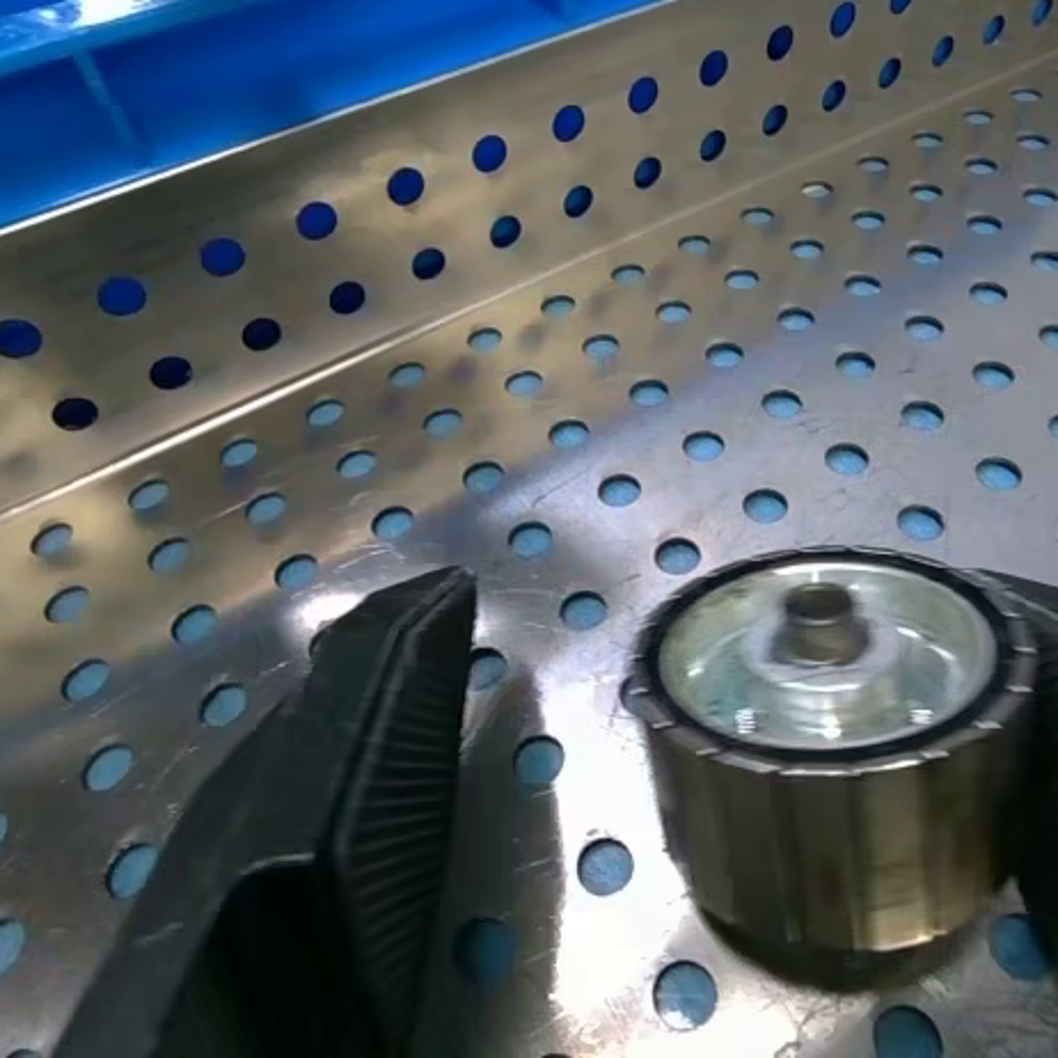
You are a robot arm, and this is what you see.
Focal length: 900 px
breadth of the metal roller - 3.2 cm.
